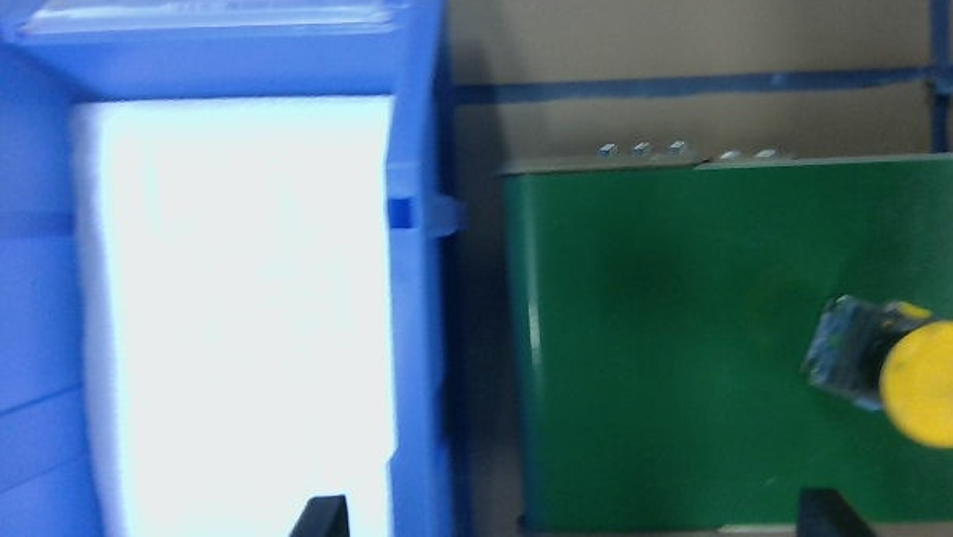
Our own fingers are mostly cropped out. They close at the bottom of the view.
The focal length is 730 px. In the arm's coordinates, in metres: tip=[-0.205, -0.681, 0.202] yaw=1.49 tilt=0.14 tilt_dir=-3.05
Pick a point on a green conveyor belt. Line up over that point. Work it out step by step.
Green conveyor belt: pixel (673, 289)
Spot straight below the gripper: (553, 396)
Gap right in the picture ≈ 0.050 m
Gap up in the picture ≈ 0.043 m
Picture right, in the arm's axes = (cos(yaw), sin(yaw)) = (cos(1.49), sin(1.49)) = (0.081, 0.997)
Picture up, in the arm's axes = (-sin(yaw), cos(yaw)) = (-0.997, 0.081)
Move = gap right × picture right + gap up × picture up = 0.050 × (0.081, 0.997) + 0.043 × (-0.997, 0.081) = (-0.039, 0.053) m
New position = tip + move = (-0.205, -0.681) + (-0.039, 0.053) = (-0.244, -0.628) m
Length of the move = √((-0.039)² + 0.053²) = 0.066 m
Already lined up (within 0.02 m)? 0.066 ≥ 0.02, so no
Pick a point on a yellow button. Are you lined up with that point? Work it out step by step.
Yellow button: pixel (944, 380)
Spot straight below the gripper: (553, 396)
Gap right in the picture ≈ 0.124 m
Gap up in the picture ≈ 0.014 m
Picture right, in the arm's axes = (cos(yaw), sin(yaw)) = (cos(1.49), sin(1.49)) = (0.081, 0.997)
Picture up, in the arm's axes = (-sin(yaw), cos(yaw)) = (-0.997, 0.081)
Move = gap right × picture right + gap up × picture up = 0.124 × (0.081, 0.997) + 0.014 × (-0.997, 0.081) = (-0.004, 0.125) m
New position = tip + move = (-0.205, -0.681) + (-0.004, 0.125) = (-0.209, -0.556) m
Length of the move = √((-0.004)² + 0.125²) = 0.125 m
Lined up (within 0.02 m)? 0.125 ≥ 0.02, so no
